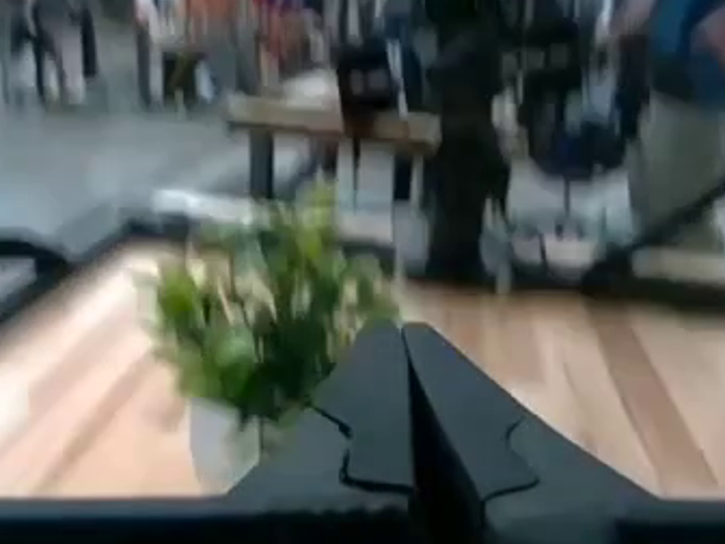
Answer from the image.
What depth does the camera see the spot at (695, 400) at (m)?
0.564
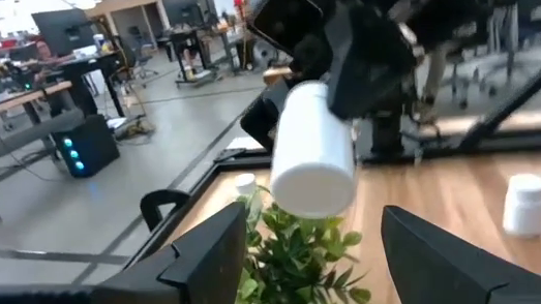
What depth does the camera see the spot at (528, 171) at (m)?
0.510
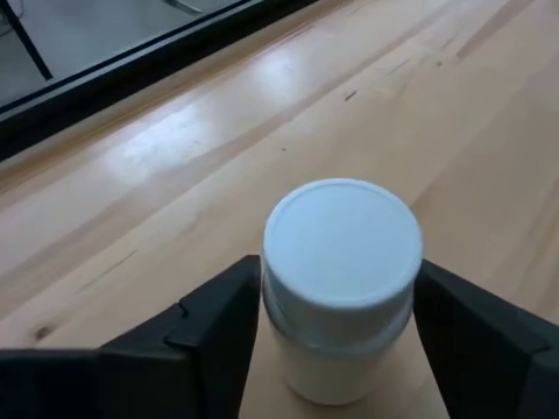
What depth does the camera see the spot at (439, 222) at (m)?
0.170
